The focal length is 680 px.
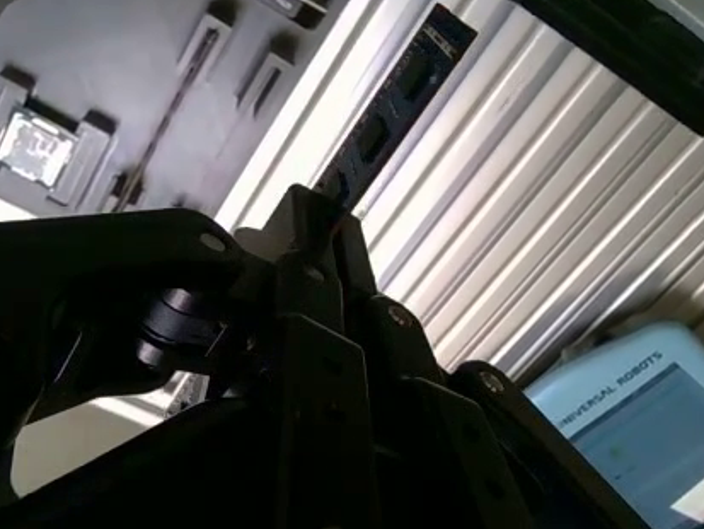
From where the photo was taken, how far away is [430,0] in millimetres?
344

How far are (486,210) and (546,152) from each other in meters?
0.046

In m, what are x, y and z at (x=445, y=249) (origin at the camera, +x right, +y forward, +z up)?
(0.056, 0.419, 0.009)

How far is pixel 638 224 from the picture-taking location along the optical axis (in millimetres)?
423

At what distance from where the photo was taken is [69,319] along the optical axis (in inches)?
3.42

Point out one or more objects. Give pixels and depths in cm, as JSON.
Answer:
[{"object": "ram", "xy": [399, 106], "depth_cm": 14.7}]

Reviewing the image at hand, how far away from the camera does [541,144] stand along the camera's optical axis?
39.0 cm

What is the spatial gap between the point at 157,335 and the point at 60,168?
0.950 feet

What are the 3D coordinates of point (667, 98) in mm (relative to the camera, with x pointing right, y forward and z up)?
(107, 240, 57)

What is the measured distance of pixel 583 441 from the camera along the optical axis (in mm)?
464

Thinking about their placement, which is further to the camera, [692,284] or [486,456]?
[692,284]

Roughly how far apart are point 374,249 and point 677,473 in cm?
27.6

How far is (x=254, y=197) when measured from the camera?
38.8cm

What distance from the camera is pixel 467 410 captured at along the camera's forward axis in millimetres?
100

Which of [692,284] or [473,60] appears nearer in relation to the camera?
[473,60]

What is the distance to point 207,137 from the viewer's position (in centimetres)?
36.4

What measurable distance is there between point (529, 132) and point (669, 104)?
14.4cm

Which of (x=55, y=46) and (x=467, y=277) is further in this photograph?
(x=467, y=277)
